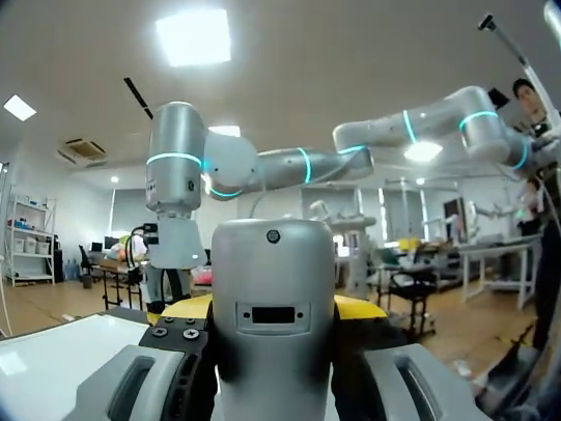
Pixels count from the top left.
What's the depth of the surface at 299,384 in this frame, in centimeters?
About 6.8 centimeters.
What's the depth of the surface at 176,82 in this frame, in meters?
About 1.866 meters.
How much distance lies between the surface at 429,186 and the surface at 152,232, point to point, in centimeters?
About 577.4 centimeters.
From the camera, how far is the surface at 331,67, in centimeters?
About 183.3 centimeters.
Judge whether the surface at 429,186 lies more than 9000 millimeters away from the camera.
No.
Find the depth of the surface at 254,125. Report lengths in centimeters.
About 292.3 centimeters.
